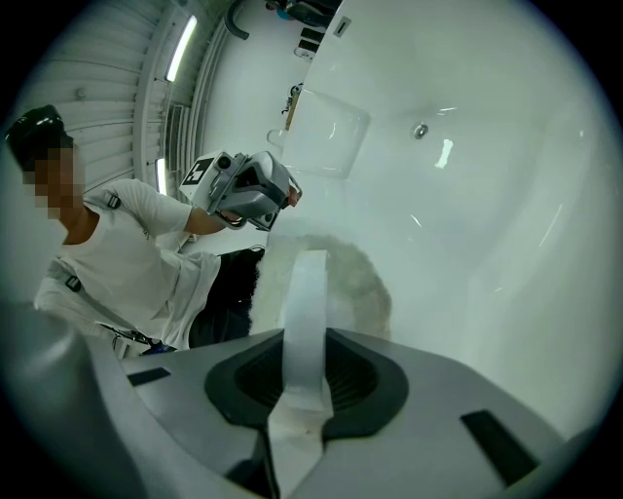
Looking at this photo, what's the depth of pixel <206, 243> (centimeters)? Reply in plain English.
Pixel <206, 243> is at a depth of 332.7 centimeters.
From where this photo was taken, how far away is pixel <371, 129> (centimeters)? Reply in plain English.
The distance between the lens and pixel <371, 129> is 69.0 centimeters.
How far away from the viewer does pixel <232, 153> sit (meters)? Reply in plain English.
Along the camera's viewing axis, pixel <232, 153> is 2.614 meters out.
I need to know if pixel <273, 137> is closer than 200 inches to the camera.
Yes
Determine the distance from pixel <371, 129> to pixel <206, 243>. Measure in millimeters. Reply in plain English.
The distance from pixel <371, 129> to pixel <206, 243> is 4062 millimeters.
